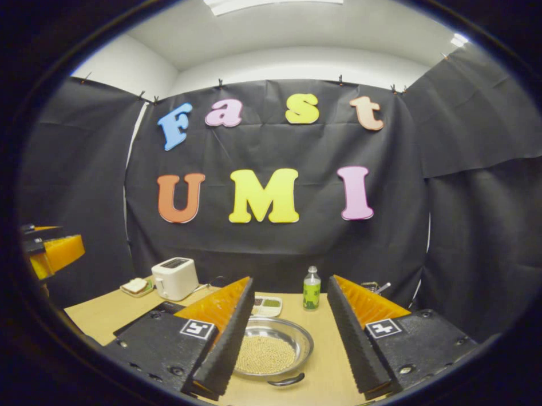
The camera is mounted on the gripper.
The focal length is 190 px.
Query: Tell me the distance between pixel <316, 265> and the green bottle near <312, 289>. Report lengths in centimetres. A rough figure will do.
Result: 30
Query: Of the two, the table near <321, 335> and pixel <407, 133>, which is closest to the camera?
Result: table near <321, 335>
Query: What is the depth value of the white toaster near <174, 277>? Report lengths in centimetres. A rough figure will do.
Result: 61
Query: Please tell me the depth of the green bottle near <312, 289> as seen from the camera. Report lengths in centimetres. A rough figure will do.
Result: 57
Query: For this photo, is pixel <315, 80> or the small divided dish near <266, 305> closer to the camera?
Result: small divided dish near <266, 305>
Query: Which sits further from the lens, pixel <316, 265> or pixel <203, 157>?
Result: pixel <203, 157>
